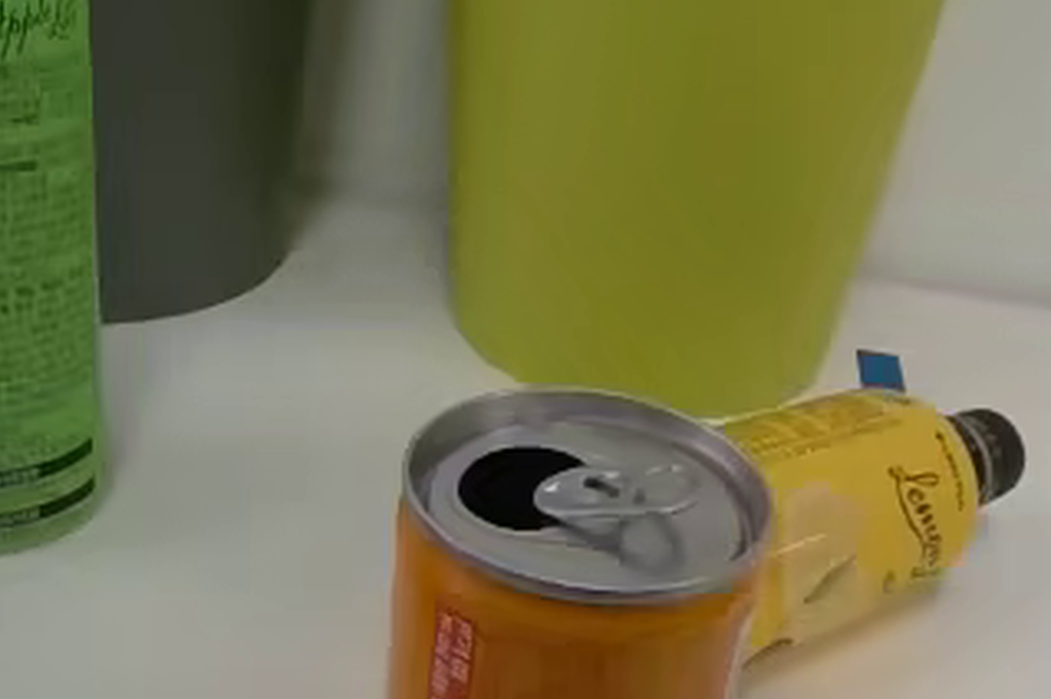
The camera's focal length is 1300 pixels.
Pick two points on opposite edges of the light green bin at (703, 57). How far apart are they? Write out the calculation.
Physical size ≈ 16.7 cm
Edge pixels: (445, 25), (908, 112)
Apparent size = √((908 - 445)² + (112 - 25)²) = 471 px
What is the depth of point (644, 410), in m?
0.20
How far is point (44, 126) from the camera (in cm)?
30.6
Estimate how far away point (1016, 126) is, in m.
0.60
